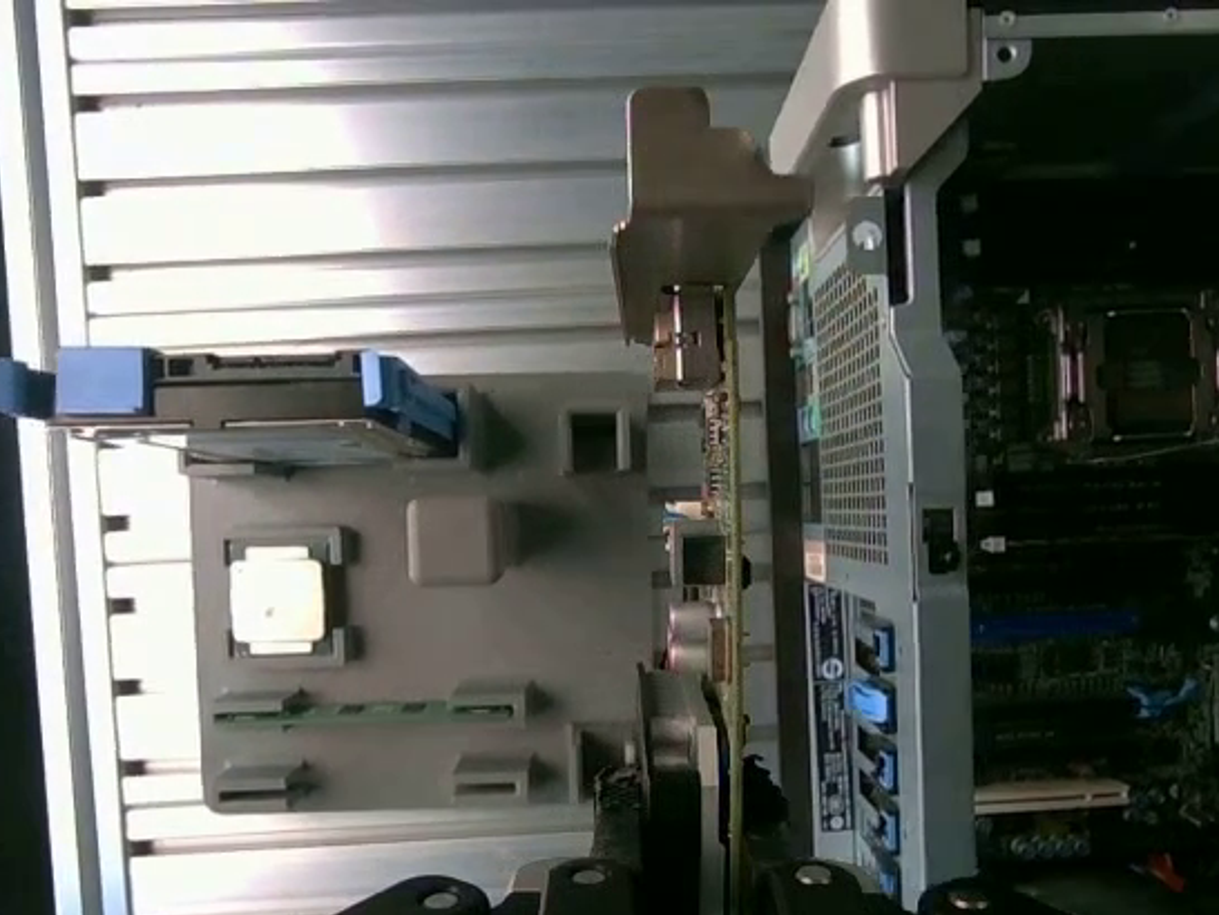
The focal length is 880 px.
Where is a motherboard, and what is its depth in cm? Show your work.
Location: (1155, 333)
Edges: (1150, 179), (1150, 858)
Size in pixels = 858 - 179 = 679 px
True size ≈ 31.9 cm
Depth = focal length · true size / size in pixels = 880 · 31.9 / 679 = 41.3 cm
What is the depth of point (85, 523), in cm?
42.1
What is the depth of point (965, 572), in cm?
26.4
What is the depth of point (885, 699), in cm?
28.9
